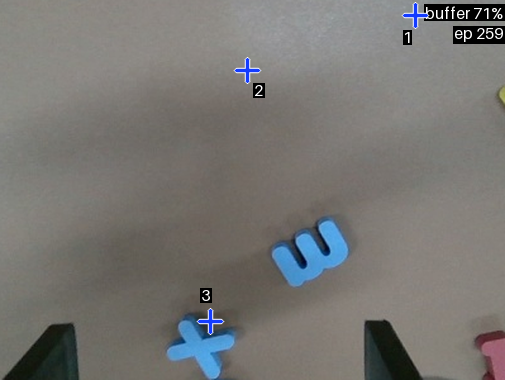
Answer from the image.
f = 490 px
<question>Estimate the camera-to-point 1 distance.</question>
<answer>22.7 centimetres.</answer>
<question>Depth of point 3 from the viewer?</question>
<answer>27.3 centimetres.</answer>
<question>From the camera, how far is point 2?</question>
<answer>23.7 centimetres.</answer>
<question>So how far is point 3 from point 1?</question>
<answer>19.0 centimetres.</answer>
